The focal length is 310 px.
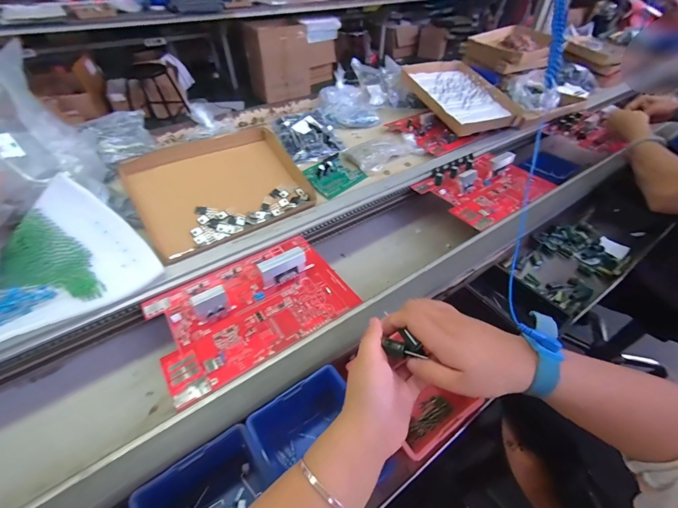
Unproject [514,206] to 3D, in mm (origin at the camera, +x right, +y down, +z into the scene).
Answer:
(382, -104, 685)

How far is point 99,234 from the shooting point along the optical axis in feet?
1.67

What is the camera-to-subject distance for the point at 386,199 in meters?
0.73

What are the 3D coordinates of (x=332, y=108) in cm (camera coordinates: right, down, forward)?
(-1.8, -42.9, 92.7)

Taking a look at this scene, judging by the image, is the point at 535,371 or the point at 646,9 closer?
the point at 535,371

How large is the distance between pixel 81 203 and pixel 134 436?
1.193 ft

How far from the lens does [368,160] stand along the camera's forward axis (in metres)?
0.78

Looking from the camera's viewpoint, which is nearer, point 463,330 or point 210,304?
point 463,330

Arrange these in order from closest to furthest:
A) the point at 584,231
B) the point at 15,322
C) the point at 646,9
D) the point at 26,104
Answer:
the point at 15,322 → the point at 26,104 → the point at 584,231 → the point at 646,9

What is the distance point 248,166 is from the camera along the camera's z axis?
0.74 metres

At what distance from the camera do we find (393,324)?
30.9 cm

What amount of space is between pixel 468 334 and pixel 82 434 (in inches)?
22.95

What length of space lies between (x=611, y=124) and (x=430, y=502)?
991 mm

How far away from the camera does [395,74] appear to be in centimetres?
103.5

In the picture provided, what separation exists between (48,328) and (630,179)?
1121mm

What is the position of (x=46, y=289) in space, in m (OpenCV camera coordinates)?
(-0.459, 0.056, 0.494)

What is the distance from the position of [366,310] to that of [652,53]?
2.00m

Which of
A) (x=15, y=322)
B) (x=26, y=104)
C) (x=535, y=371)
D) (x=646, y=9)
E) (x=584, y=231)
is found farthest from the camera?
(x=646, y=9)

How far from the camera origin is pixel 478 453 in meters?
0.80

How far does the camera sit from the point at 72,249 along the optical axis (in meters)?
0.51

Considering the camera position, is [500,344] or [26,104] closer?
[500,344]

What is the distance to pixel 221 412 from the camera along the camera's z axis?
36.9 centimetres

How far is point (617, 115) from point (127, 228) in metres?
1.10
